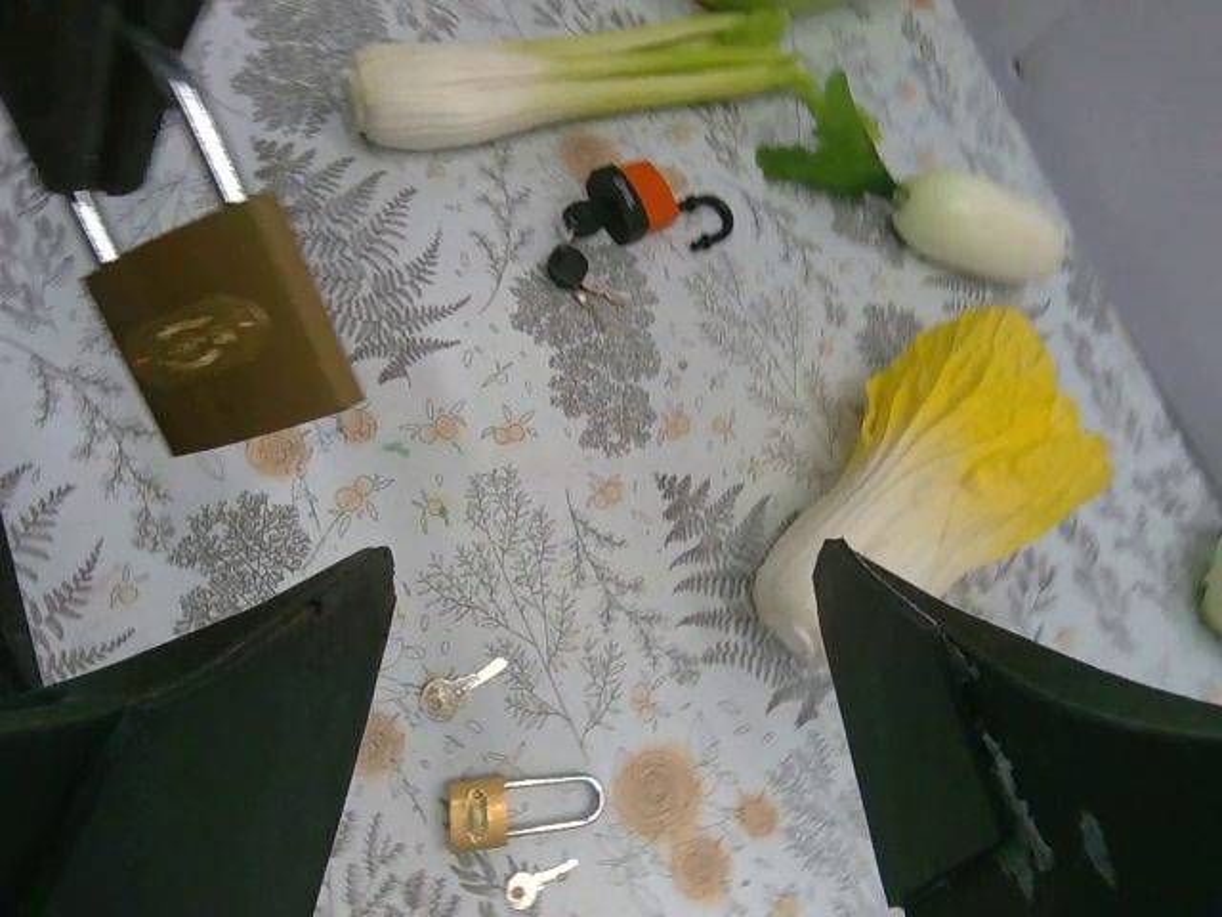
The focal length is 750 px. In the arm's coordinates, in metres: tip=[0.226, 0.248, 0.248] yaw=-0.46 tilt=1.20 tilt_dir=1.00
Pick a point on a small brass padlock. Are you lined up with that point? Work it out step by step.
Small brass padlock: at (505, 809)
Going straight down, the gripper lands at: (481, 650)
Gap right in the picture ≈ 0.014 m
Gap up in the picture ≈ -0.070 m
Picture right, in the arm's axes = (cos(yaw), sin(yaw)) = (cos(-0.46), sin(-0.46)) = (0.896, -0.444)
Picture up, in the arm's axes = (-sin(yaw), cos(yaw)) = (0.444, 0.896)
Move = gap right × picture right + gap up × picture up = 0.014 × (0.896, -0.444) + (-0.070) × (0.444, 0.896) = (-0.019, -0.069) m
Goal = tip + move = (0.226, 0.248) + (-0.019, -0.069) = (0.207, 0.179) m
Distance to move = √((-0.019)² + (-0.069)²) = 0.072 m
Lined up (within 0.02 m)? 0.072 ≥ 0.02, so no
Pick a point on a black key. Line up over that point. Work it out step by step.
Black key: at (573, 270)
Going straight down, the gripper lands at: (481, 650)
Gap right in the picture ≈ 0.038 m
Gap up in the picture ≈ 0.209 m
Picture right, in the arm's axes = (cos(yaw), sin(yaw)) = (cos(-0.46), sin(-0.46)) = (0.896, -0.444)
Picture up, in the arm's axes = (-sin(yaw), cos(yaw)) = (0.444, 0.896)
Move = gap right × picture right + gap up × picture up = 0.038 × (0.896, -0.444) + 0.209 × (0.444, 0.896) = (0.127, 0.170) m
Goal = tip + move = (0.226, 0.248) + (0.127, 0.170) = (0.353, 0.418) m
Distance to move = √(0.127² + 0.170²) = 0.212 m
Lined up to begin with (within 0.02 m)? 0.212 ≥ 0.02, so no
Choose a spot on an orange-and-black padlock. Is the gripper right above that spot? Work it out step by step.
Orange-and-black padlock: at (640, 201)
Going straight down, the gripper lands at: (481, 650)
Gap right in the picture ≈ 0.074 m
Gap up in the picture ≈ 0.253 m
Picture right, in the arm's axes = (cos(yaw), sin(yaw)) = (cos(-0.46), sin(-0.46)) = (0.896, -0.444)
Picture up, in the arm's axes = (-sin(yaw), cos(yaw)) = (0.444, 0.896)
Move = gap right × picture right + gap up × picture up = 0.074 × (0.896, -0.444) + 0.253 × (0.444, 0.896) = (0.179, 0.194) m
Goal = tip + move = (0.226, 0.248) + (0.179, 0.194) = (0.405, 0.442) m
Distance to move = √(0.179² + 0.194²) = 0.264 m
Lined up (within 0.02 m)? 0.264 ≥ 0.02, so no
